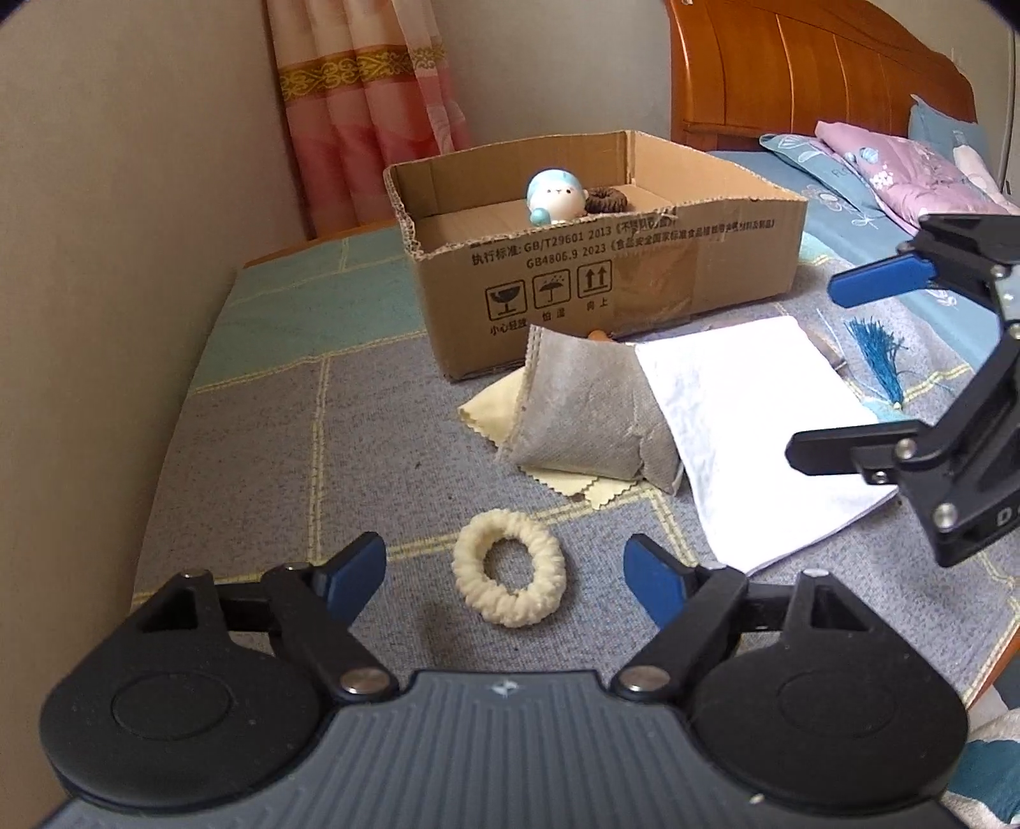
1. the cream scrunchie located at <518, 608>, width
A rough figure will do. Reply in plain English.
My estimate is 39mm.
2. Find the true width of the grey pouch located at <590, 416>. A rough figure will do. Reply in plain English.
Best guess: 64mm.
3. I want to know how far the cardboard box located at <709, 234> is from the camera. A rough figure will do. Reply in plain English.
231mm or so.
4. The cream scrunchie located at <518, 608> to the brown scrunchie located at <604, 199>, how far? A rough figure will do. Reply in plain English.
approx 336mm
